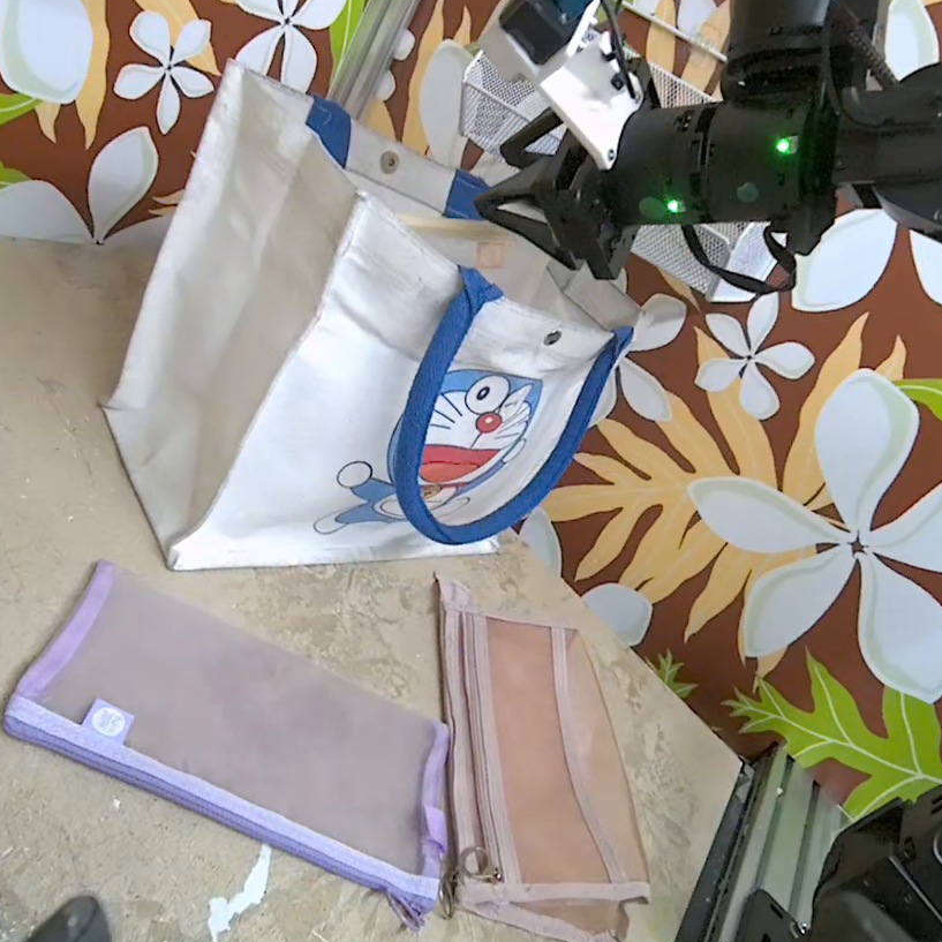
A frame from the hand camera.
1. In this photo, which way should my eyes move to go from the purple pouch at [159, 694] to the pink pouch at [543, 838], right or left?
right
2. If someone pokes the left side of the purple pouch at [159, 694] from the camera's perspective, does it slide closer or farther with respect to the pink pouch at [543, 838]?
closer
